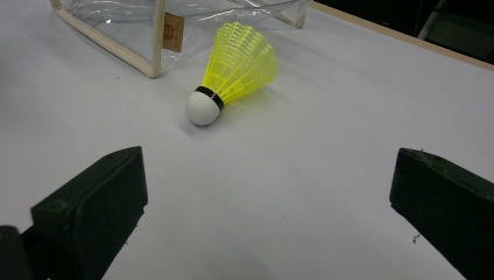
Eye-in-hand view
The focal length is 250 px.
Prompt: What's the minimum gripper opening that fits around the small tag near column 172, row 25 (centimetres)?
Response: 1.7 centimeters

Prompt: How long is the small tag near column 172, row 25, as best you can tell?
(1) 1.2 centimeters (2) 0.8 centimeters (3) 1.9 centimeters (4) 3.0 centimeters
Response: 4

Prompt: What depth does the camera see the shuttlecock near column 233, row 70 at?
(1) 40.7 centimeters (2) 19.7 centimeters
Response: 2

